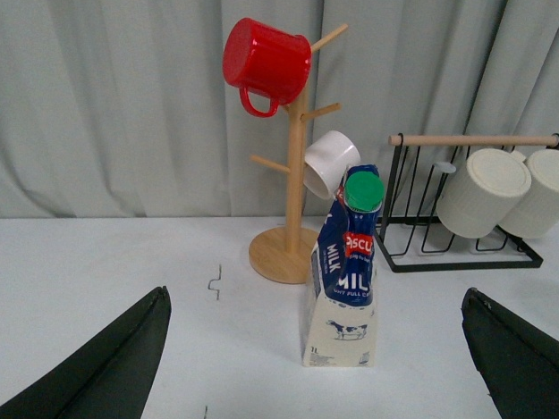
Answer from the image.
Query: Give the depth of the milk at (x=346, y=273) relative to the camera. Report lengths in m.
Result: About 0.29 m.
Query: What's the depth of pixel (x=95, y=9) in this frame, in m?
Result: It's 0.42 m away.
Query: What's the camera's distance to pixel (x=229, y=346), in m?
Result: Roughly 0.39 m.
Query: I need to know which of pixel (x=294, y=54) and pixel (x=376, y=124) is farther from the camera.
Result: Pixel (x=376, y=124) is deeper.
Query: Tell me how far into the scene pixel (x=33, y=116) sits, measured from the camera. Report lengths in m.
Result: 0.48 m from the camera.
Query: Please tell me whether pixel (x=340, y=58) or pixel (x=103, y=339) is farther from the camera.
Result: pixel (x=340, y=58)
